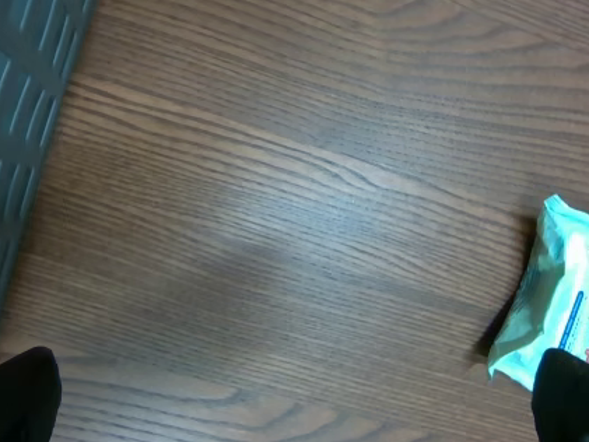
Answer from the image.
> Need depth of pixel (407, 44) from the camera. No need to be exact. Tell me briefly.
The camera is 12 inches from pixel (407, 44).
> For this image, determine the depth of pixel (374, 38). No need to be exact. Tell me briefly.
Pixel (374, 38) sits about 12 inches away.
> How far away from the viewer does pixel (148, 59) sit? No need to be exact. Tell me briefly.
Depth: 11 inches.
